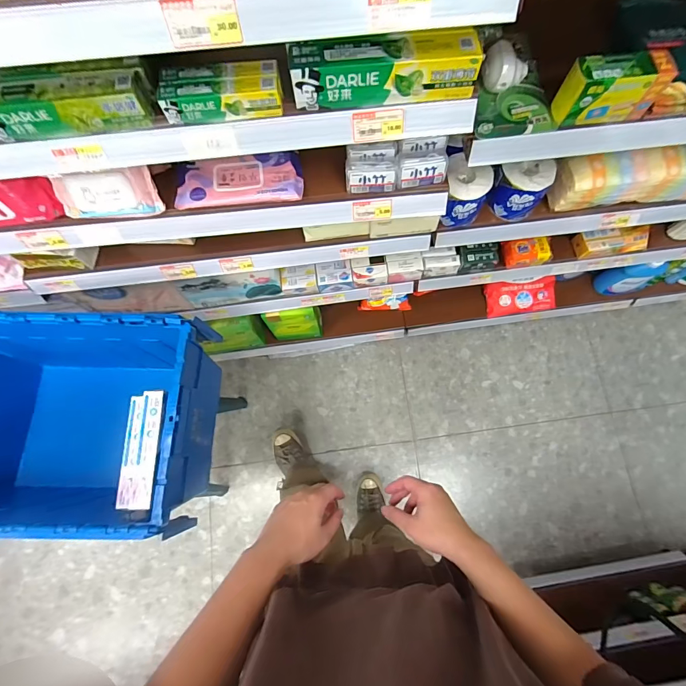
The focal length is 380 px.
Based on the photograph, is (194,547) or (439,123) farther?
(194,547)

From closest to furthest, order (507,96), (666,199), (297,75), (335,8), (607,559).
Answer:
(335,8), (297,75), (507,96), (666,199), (607,559)

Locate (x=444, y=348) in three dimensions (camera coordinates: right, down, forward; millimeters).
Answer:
(450, 25, 1662)

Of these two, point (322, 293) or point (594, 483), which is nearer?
point (322, 293)

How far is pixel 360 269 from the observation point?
110.3 cm

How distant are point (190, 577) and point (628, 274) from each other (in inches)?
79.73

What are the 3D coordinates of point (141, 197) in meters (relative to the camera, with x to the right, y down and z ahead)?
(-0.340, -0.247, 0.658)

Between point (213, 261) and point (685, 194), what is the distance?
1095mm

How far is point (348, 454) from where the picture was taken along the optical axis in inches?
61.86

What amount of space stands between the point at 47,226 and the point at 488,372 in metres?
1.539

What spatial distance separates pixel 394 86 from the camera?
1.588 feet

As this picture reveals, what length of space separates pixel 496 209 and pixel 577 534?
4.576ft

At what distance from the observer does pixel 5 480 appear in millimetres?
1098

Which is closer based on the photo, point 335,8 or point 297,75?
point 335,8

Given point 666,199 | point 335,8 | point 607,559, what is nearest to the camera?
point 335,8

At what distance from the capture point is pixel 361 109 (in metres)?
0.504

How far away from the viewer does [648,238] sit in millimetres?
1121

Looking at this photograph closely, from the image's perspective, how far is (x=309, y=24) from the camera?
0.384 meters

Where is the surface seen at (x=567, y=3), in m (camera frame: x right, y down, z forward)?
(0.358, -0.540, 0.582)

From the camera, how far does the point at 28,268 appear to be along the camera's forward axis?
87.7 centimetres

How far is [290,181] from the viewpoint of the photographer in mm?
670

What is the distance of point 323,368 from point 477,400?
680 millimetres

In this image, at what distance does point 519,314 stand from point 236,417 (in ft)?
4.095
